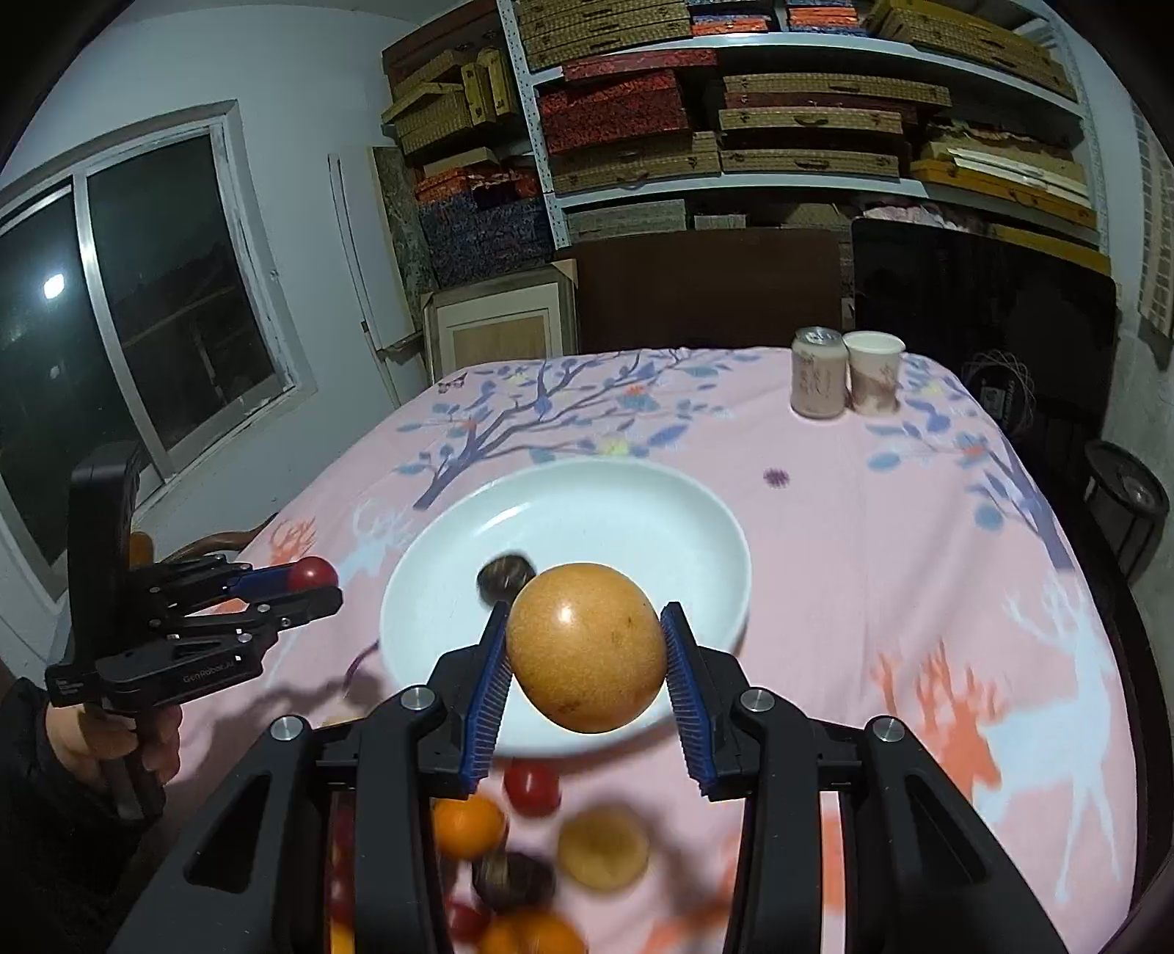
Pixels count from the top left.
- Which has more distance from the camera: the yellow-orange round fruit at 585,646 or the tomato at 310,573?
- the tomato
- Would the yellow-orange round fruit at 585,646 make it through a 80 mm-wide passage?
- yes
